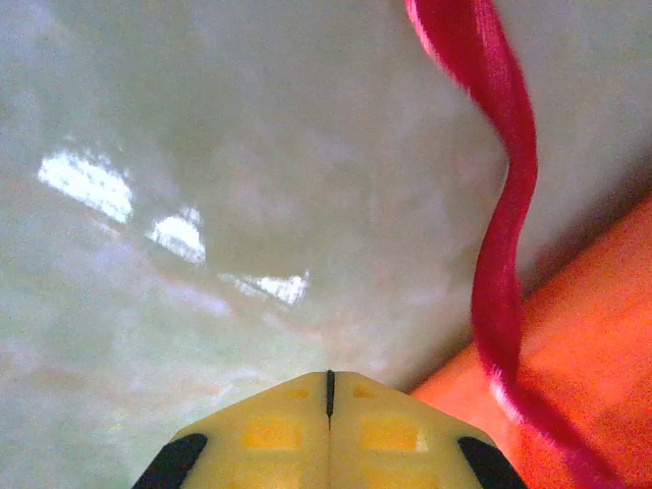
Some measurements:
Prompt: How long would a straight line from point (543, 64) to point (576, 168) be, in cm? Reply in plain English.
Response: That's roughly 3.1 cm.

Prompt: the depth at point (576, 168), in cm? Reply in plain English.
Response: Roughly 10.0 cm.

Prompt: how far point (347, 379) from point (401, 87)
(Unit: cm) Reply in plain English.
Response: I get 6.1 cm.

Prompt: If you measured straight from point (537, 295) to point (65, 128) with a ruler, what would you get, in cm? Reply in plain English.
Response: My estimate is 12.3 cm.

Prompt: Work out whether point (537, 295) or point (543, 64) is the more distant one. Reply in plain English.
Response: Farther: point (537, 295)

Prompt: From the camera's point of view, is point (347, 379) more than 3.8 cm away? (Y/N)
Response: Y

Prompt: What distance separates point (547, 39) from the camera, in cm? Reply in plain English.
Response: Somewhere near 7.9 cm.

